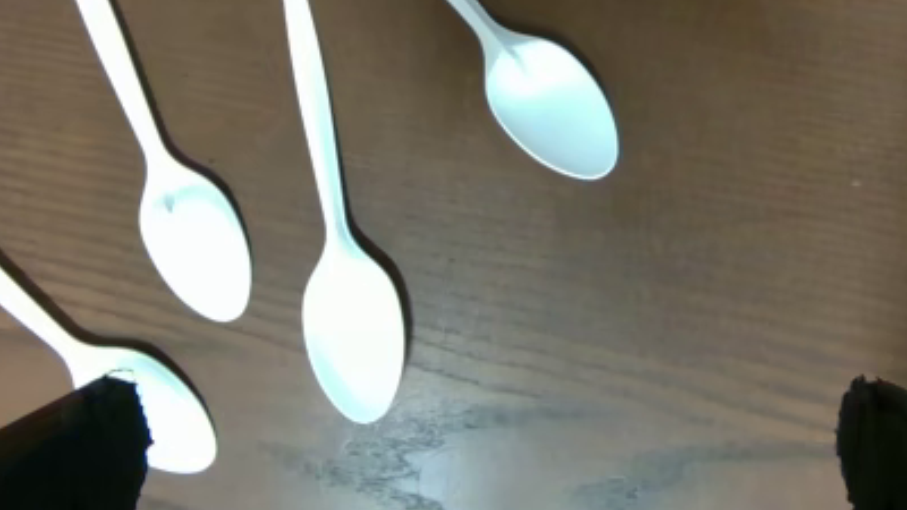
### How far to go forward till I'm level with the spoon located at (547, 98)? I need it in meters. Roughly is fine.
0.19 meters

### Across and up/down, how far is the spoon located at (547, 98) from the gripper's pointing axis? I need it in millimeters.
24 millimeters to the right / 28 millimeters down

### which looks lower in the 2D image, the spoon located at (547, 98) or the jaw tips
the jaw tips

